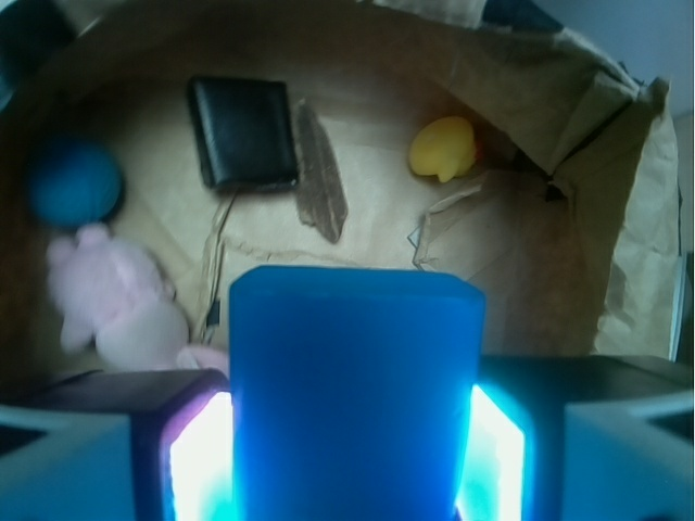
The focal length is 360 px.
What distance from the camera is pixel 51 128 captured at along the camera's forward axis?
156 mm

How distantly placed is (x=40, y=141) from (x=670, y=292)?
237 millimetres

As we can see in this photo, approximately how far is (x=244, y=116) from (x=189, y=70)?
0.042 meters

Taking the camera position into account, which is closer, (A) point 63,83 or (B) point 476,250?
(A) point 63,83

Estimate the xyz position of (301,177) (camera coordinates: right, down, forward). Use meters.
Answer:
(-0.014, -0.044, 0.179)

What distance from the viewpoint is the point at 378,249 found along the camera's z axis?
7.45 inches

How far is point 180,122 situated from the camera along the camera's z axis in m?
0.177

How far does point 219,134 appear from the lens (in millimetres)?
151

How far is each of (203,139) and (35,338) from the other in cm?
12.8

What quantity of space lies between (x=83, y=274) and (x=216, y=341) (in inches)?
2.67

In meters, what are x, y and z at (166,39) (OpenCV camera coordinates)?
(-0.072, -0.099, 0.149)

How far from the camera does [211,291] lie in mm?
180

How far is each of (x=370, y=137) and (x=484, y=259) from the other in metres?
0.089

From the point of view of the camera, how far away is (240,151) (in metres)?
0.155

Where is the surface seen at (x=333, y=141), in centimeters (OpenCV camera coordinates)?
(0.2, -6.3, 18.2)

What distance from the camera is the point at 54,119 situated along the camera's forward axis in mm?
159

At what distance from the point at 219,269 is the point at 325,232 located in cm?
5.7

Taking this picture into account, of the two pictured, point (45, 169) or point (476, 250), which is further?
point (476, 250)

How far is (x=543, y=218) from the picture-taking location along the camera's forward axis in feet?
0.570

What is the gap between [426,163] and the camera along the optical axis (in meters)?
0.177
